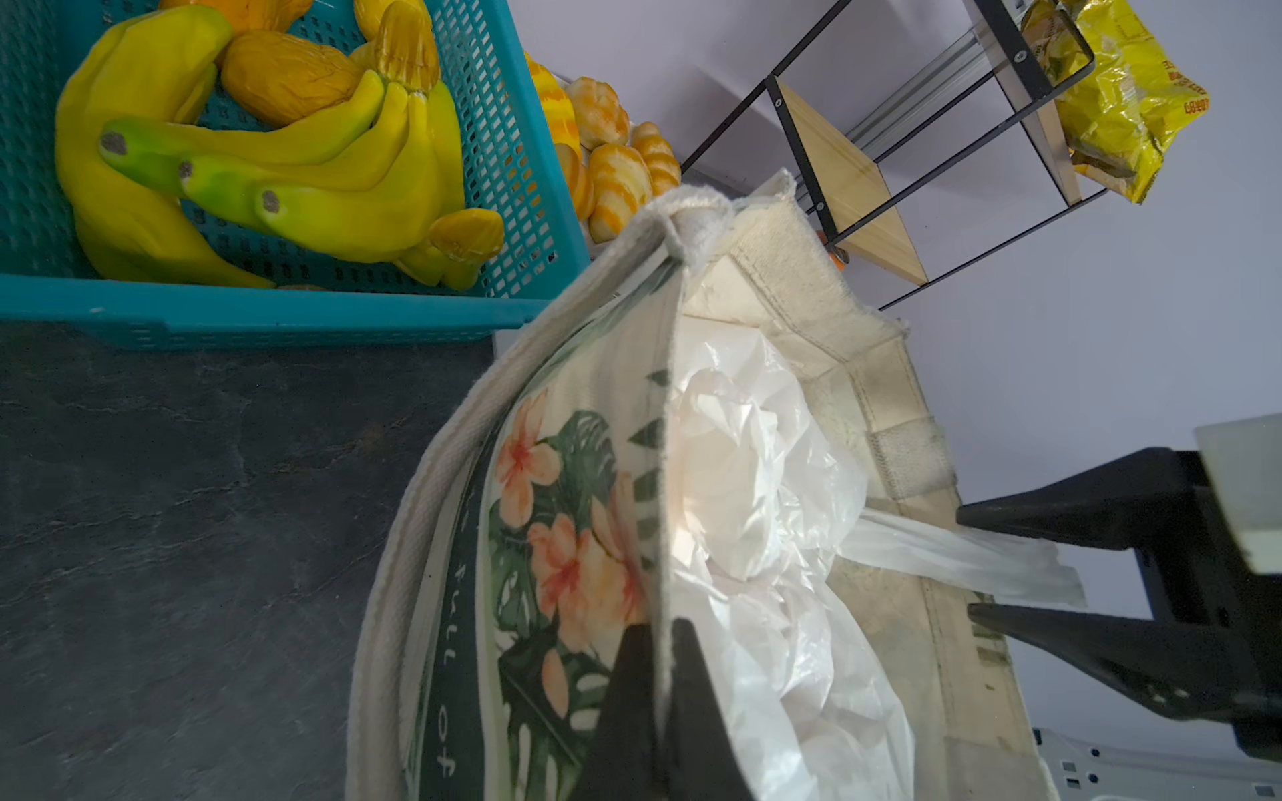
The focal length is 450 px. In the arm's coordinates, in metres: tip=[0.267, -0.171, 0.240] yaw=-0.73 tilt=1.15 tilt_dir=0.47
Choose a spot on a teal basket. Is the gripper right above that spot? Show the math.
Teal basket: at (376, 307)
Where the gripper would land: (380, 678)
Error right in the image ≈ -0.064 m
Error up in the image ≈ 0.133 m
Image right, in the arm's axes = (cos(yaw), sin(yaw)) = (cos(-0.73), sin(-0.73)) = (0.745, -0.667)
Image up, in the arm's axes = (-sin(yaw), cos(yaw)) = (0.667, 0.745)
Move = error right × image right + error up × image up = -0.064 × (0.745, -0.667) + 0.133 × (0.667, 0.745) = (0.041, 0.142) m
Goal = tip + move = (0.267, -0.171) + (0.041, 0.142) = (0.308, -0.029) m
Length of the move = √(0.041² + 0.142²) = 0.148 m
Lined up (within 0.02 m)? 0.148 ≥ 0.02, so no
